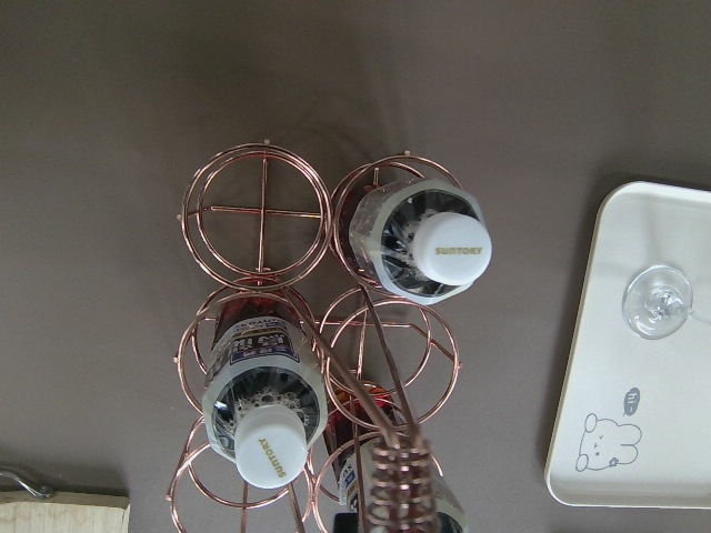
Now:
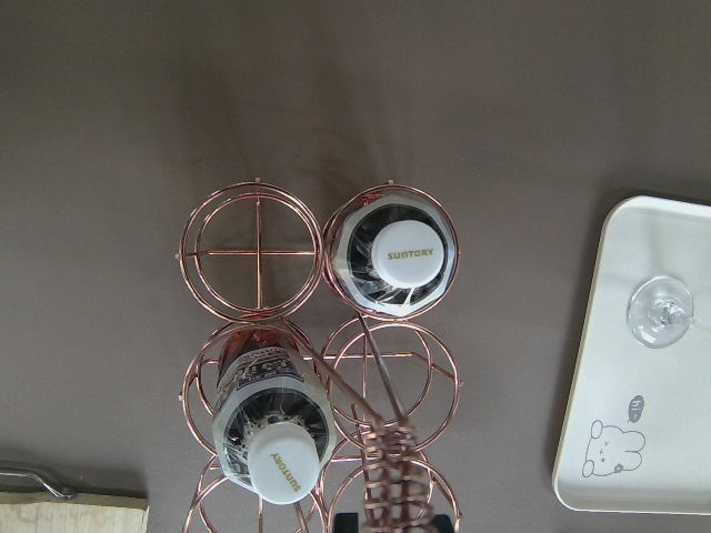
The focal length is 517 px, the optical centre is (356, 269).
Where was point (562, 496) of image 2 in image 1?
[555, 491]
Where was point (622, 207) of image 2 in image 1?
[619, 192]
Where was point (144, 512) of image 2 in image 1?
[125, 511]
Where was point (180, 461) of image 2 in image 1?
[161, 458]
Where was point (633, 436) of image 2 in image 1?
[629, 430]
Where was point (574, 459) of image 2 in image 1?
[568, 453]
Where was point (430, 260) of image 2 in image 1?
moved
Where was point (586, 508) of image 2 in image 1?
[579, 502]
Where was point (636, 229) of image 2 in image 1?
[632, 216]
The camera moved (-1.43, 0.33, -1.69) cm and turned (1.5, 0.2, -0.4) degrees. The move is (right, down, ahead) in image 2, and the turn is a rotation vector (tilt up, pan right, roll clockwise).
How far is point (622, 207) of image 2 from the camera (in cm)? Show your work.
In image 1: (619, 192)
Lens distortion: small
With the camera's turn undone = (619, 192) rotated by (-1.5, -0.2, 0.4) degrees = (616, 208)
Shift in x = 616 - 622 = -6 px, too small to triangulate
Estimated depth ≈ 46.1 cm
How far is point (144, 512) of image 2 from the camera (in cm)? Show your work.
In image 1: (125, 511)
Lens distortion: small
With the camera's turn undone = (125, 511) rotated by (-1.5, -0.2, 0.4) degrees = (118, 526)
Shift in x = 118 - 144 = -26 px
Pixels from centre = 118 - 356 = -238 px
Depth = (focal length * move right - pixels from centre * move ahead) / shift = (517 * (-1.43) - (-238) * (-1.69)) / (-26) = (-739.31 - 402.22) / (-26) = -1141.53 / (-26) = 43.9 cm
